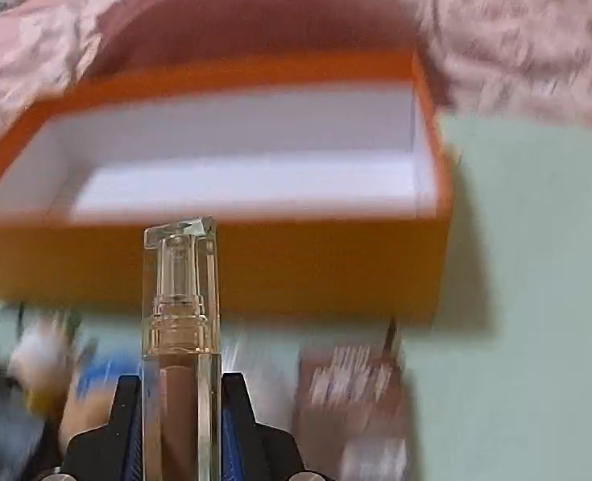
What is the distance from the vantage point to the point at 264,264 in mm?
194

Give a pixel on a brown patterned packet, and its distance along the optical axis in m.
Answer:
[358,408], 0.166 m

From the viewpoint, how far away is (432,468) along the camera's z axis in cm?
16.7

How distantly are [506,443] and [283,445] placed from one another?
0.123m

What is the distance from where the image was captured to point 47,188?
0.293 meters

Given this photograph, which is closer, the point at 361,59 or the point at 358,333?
the point at 358,333

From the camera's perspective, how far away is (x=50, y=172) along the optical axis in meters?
0.296

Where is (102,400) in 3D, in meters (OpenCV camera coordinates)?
(-0.069, 0.060, 0.165)

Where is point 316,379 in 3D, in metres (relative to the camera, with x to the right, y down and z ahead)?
(0.009, 0.050, 0.176)

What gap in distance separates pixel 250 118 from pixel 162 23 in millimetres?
145

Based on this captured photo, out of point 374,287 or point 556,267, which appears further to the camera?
point 556,267

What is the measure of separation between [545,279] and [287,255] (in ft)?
0.434

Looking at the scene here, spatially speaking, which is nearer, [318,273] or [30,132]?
[318,273]

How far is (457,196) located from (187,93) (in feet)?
0.550

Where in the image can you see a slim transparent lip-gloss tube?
(182, 383)

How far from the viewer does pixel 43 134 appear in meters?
0.289

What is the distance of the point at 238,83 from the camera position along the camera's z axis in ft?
0.899

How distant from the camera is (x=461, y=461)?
0.167 meters

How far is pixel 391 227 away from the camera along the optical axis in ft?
0.577
